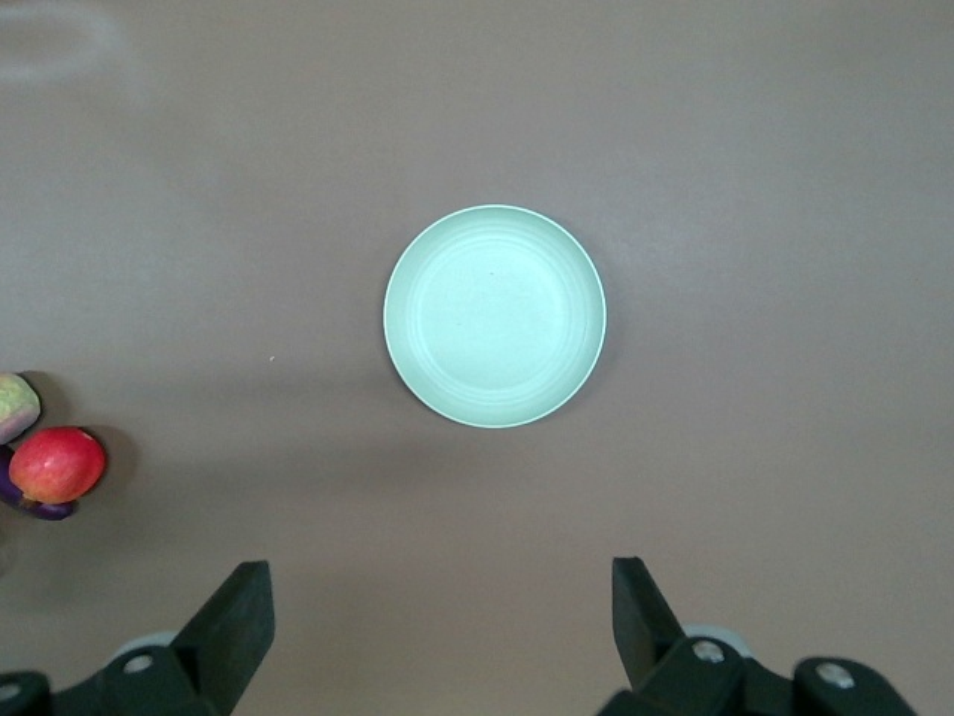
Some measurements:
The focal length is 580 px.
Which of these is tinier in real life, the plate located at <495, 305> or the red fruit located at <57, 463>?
The red fruit.

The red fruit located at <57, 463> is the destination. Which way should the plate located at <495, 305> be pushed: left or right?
Left.

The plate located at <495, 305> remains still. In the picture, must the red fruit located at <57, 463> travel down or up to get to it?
Up.

